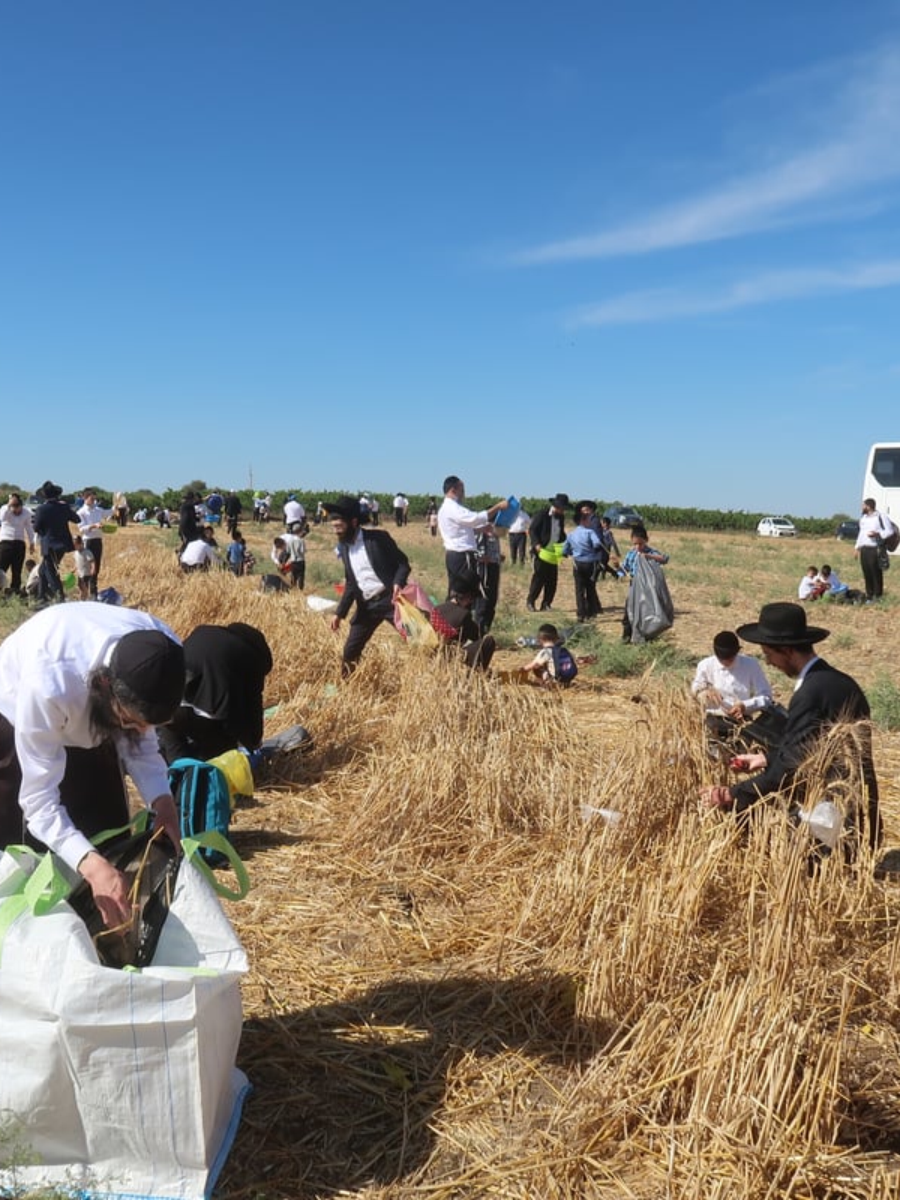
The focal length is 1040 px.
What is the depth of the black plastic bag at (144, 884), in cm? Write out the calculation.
Opposite edges: (126, 828), (126, 968)
Physical size ≈ 35.3 cm
Apparent size = 968 − 828 = 140 px
Distance from the camera = focal length × physical size ÷ apparent size = 1040 × 35.3 ÷ 140 = 262.2 cm
